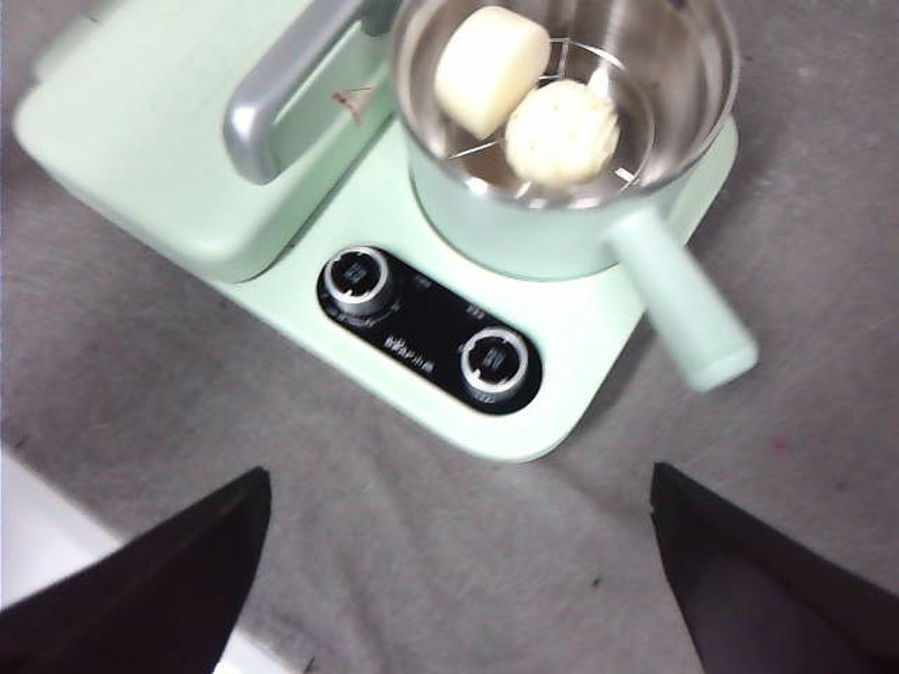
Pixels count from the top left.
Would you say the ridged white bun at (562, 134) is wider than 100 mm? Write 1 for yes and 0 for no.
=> 0
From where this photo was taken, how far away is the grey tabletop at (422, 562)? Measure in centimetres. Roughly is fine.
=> ~35 cm
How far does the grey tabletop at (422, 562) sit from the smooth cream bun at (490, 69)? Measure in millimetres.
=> ~259 mm
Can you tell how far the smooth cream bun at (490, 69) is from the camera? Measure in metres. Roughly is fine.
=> ~0.30 m
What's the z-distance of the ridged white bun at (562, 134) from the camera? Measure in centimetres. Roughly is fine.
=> ~29 cm
